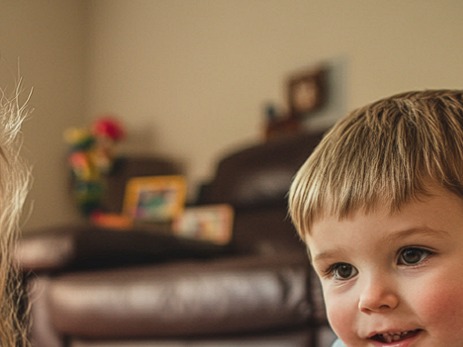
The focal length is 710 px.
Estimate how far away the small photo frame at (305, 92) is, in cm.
316.4
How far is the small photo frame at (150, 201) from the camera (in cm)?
346.7
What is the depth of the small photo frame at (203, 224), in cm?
289.1
